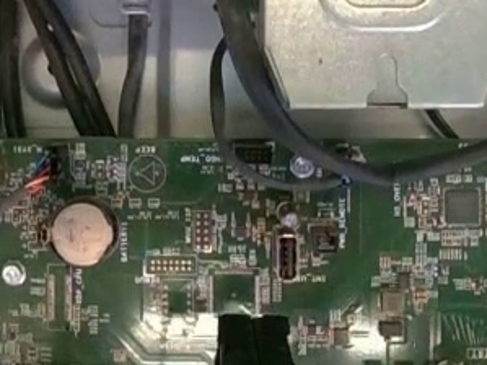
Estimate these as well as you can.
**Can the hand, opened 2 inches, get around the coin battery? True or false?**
true

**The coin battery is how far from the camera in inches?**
8.1 inches

